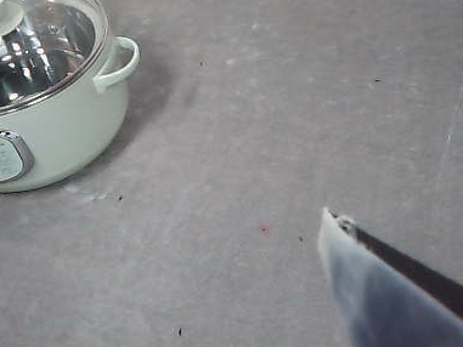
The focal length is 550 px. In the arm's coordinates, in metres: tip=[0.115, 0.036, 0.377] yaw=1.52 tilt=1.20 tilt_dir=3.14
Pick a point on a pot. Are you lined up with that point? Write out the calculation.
Pot: at (35, 141)
Spot straight below the gripper: below the picture
Offset right in the picture ≈ -0.155 m
Offset up in the picture ≈ 0.307 m
Picture right, in the arm's axes = (cos(yaw), sin(yaw)) = (cos(1.52), sin(1.52)) = (0.051, 0.999)
Picture up, in the arm's axes = (-sin(yaw), cos(yaw)) = (-0.999, 0.051)
Move = offset right × picture right + offset up × picture up = -0.155 × (0.051, 0.999) + 0.307 × (-0.999, 0.051) = (-0.315, -0.139) m
Goal = tip + move = (0.115, 0.036) + (-0.315, -0.139) = (-0.200, -0.103) m
Length of the move = √((-0.315)² + (-0.139)²) = 0.344 m
Lined up (within 0.02 m)? 0.344 ≥ 0.02, so no
